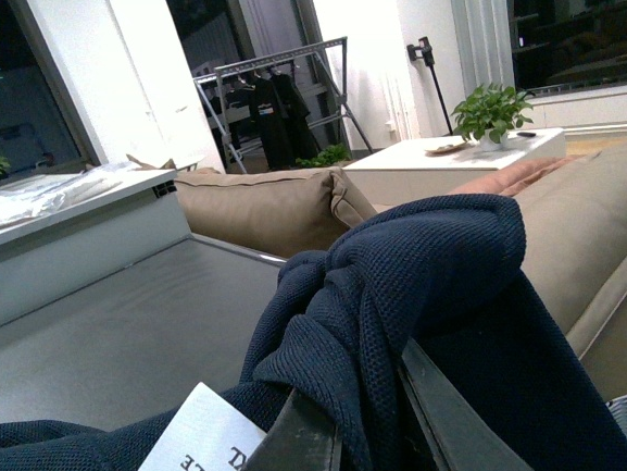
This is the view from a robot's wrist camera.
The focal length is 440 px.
Operator: hey which is further back, the spot at pixel <159, 446> or the spot at pixel <134, 326>
Robot: the spot at pixel <134, 326>
Operator: How far into the scene is the spot at pixel <74, 234>, counting from the camera (centimeters)?
Robot: approximately 67.2 cm
Operator: camera distance: the clothes at <403, 277> less than the spot at pixel <174, 332>?
Robot: yes
Operator: closer one? the white label at <191, 451> / the spot at pixel <85, 331>
Robot: the white label at <191, 451>
Operator: Can you tell how far the spot at pixel <527, 323> is from the camera (centimeters)?
Robot: approximately 10.8 cm
Operator: what depth is the spot at pixel <567, 449> at
Answer in centimeters.
Robot: approximately 10.8 cm
Operator: How far is it from the spot at pixel <527, 323> over to the clothes at <403, 277> (centimeters)?
Robot: approximately 4.7 cm
